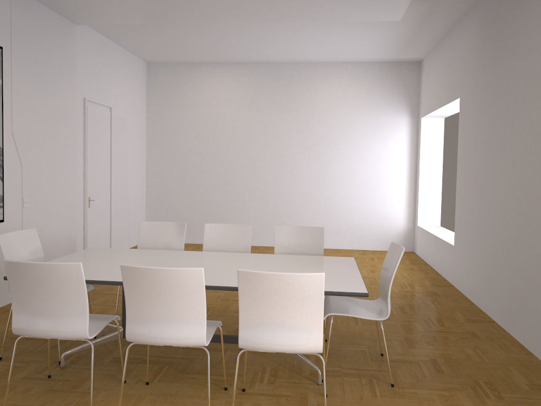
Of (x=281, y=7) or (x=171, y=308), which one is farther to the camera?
(x=281, y=7)

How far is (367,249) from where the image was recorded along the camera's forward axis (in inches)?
347

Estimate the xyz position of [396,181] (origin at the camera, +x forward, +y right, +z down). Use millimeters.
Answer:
(8711, 2343, -215)

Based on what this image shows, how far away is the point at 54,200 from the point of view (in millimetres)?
5755

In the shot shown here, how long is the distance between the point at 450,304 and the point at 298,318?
3.34 meters

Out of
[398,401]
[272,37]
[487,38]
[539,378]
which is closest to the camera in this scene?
[398,401]

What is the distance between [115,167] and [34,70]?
2.71m

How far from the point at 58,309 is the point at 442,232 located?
20.6 ft

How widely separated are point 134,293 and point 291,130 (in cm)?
657

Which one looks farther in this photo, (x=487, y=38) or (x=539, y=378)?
(x=487, y=38)

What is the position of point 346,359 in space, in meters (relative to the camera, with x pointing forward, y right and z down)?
(3.67, 0.59, 1.30)

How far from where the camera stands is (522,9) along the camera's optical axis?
4.23m

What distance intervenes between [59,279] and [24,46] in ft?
11.6

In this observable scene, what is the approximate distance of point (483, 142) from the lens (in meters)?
5.15

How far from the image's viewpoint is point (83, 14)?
5717mm

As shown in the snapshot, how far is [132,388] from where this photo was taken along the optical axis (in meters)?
3.11

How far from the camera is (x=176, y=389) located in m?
3.11

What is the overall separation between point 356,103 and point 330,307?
5.99m

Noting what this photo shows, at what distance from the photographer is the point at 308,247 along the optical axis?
450 centimetres

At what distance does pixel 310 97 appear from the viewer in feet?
28.9

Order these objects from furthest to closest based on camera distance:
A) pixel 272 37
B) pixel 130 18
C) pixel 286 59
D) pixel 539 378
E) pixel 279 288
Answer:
1. pixel 286 59
2. pixel 272 37
3. pixel 130 18
4. pixel 539 378
5. pixel 279 288

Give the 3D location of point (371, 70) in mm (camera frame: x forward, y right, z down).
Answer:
(8663, 1871, -2266)
